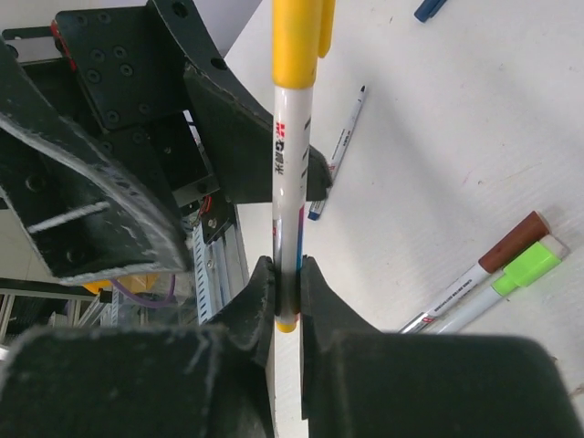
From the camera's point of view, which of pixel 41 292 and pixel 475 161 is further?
pixel 41 292

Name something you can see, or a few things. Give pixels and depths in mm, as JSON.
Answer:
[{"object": "green-capped pen", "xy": [529, 265], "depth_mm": 190}, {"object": "brown-capped pen", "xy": [516, 239], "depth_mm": 199}, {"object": "yellow cap", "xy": [297, 41], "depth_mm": 78}]

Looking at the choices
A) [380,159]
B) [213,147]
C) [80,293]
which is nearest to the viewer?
[213,147]

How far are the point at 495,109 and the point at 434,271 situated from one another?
11.6 centimetres

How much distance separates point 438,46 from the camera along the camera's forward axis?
11.14 inches

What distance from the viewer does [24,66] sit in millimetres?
142

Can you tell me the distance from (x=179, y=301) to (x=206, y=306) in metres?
0.10

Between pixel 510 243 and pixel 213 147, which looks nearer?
pixel 213 147

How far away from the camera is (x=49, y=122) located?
11.3cm

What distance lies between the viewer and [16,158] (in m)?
0.13

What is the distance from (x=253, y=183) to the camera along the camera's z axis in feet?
0.52

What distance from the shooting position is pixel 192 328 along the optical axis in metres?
0.04

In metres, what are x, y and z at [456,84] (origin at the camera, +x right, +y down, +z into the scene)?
(0.122, -0.102, 0.262)

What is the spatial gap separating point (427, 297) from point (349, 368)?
0.23 metres

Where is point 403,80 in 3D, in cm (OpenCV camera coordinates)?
(9.4, -12.0, 30.2)

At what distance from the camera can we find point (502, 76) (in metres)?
0.24

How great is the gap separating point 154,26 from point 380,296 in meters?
0.22

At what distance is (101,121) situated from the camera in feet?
0.50
